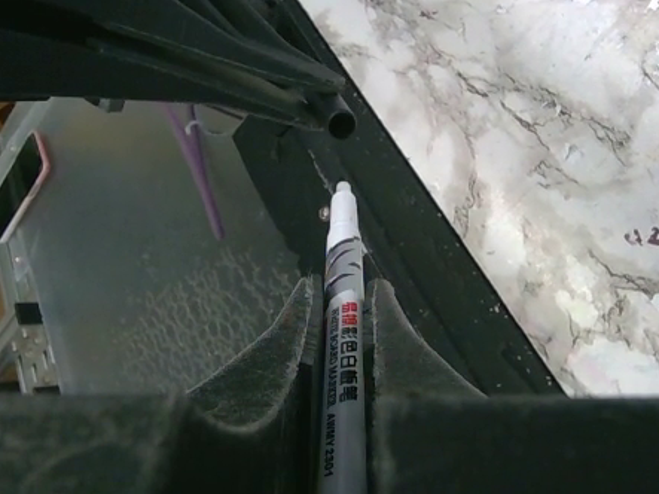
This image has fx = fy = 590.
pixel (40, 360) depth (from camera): 29 inches
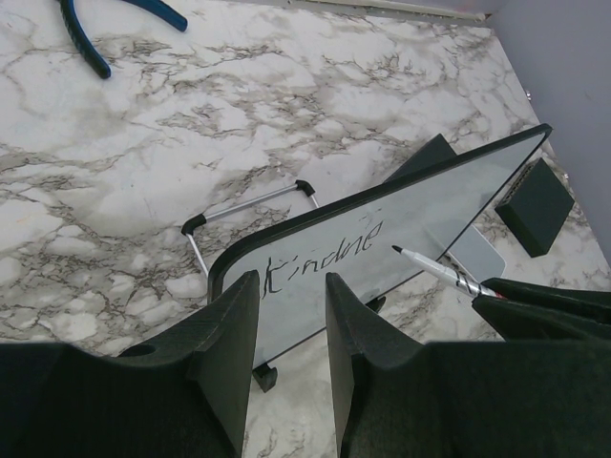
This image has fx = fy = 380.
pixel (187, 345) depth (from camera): 3 inches
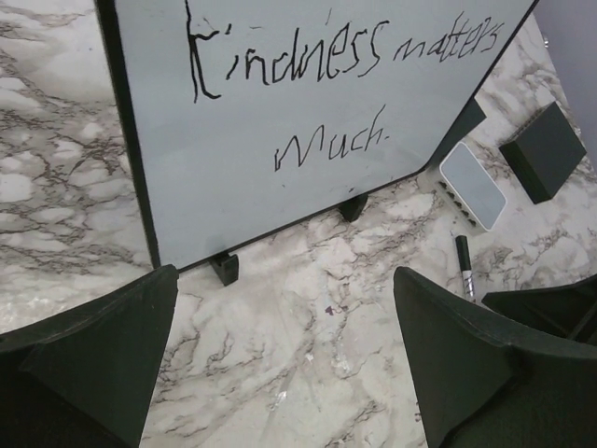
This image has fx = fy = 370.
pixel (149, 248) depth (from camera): 9 inches
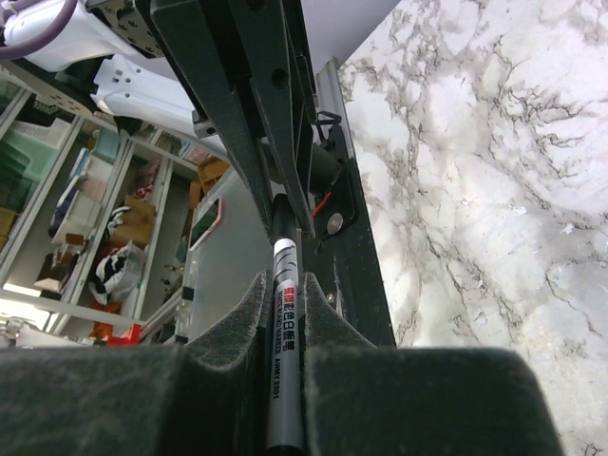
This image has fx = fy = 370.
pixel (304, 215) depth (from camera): 8 inches
